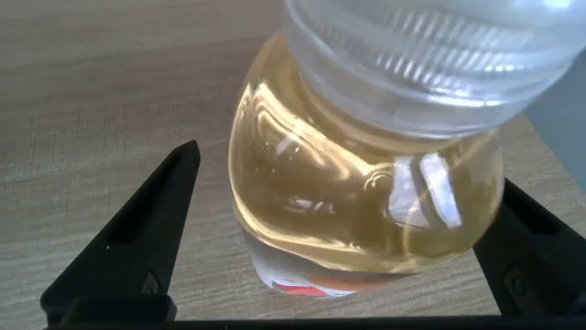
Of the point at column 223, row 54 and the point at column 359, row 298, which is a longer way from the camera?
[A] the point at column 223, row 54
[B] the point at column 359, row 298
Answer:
[A]
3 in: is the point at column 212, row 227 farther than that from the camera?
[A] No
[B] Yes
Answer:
[B]
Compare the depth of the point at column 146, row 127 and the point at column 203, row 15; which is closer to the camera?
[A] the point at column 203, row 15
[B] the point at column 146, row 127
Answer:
[B]
